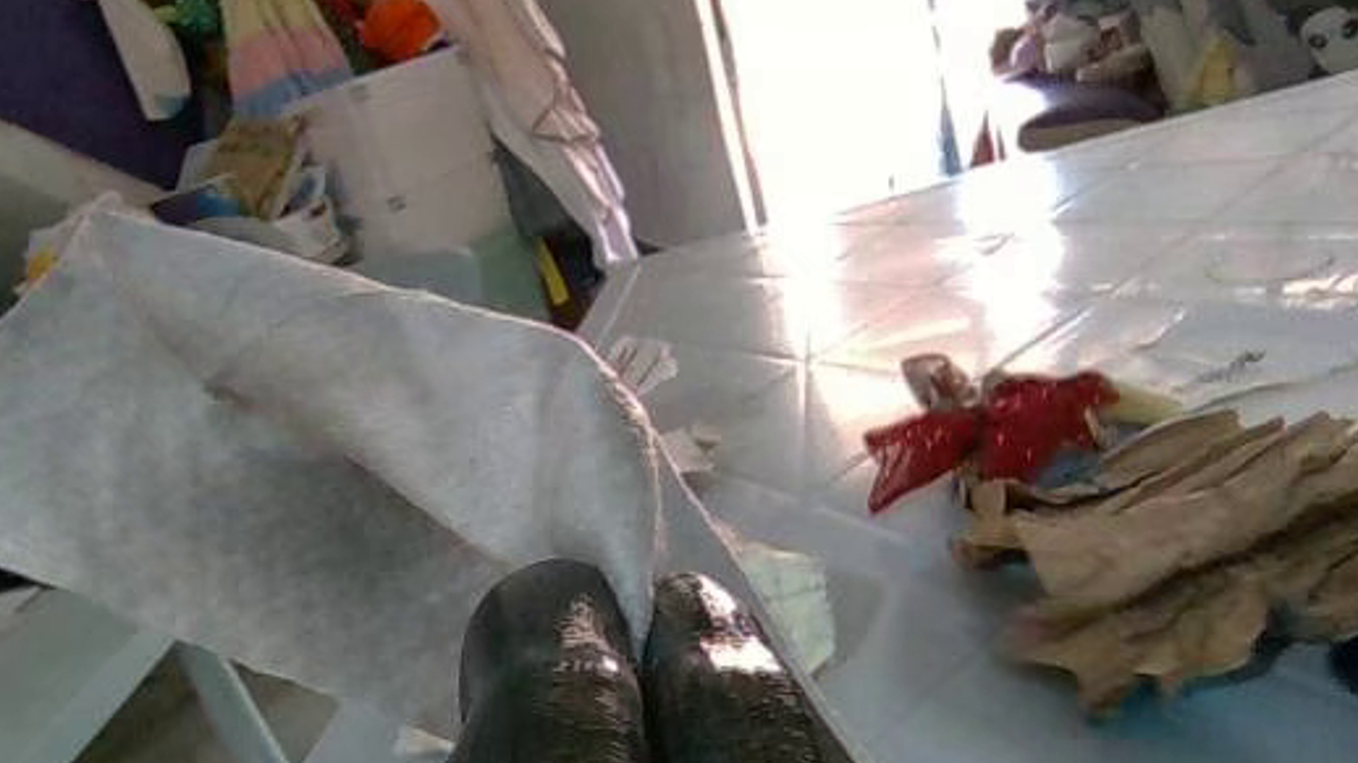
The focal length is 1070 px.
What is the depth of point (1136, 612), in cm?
26.2
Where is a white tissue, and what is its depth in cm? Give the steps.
Pixel: (258, 465)
Opposite edges: (237, 659), (383, 286)
Size in pixels = √((383 - 237)² + (659 - 286)²) = 401 px
Physical size ≈ 4.5 cm
Depth = focal length · physical size / size in pixels = 1070 · 4.5 / 401 = 12.0 cm
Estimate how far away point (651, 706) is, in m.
0.08
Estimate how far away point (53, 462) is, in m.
0.12
